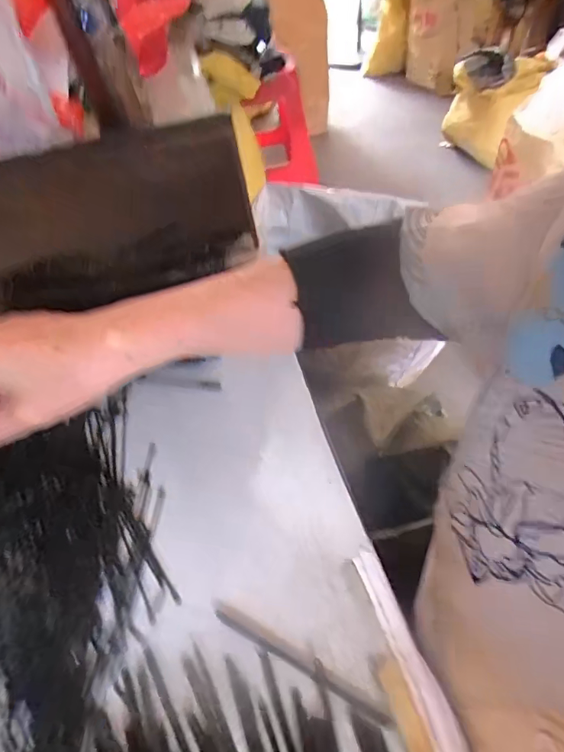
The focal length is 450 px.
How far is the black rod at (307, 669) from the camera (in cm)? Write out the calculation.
Edges: (215, 603), (395, 725)
Physical size ≈ 11.0 cm
Size in pixels = √((395 - 215)² + (725 - 603)²) = 217 px
Distance = focal length · physical size / size in pixels = 450 · 11.0 / 217 = 22.8 cm
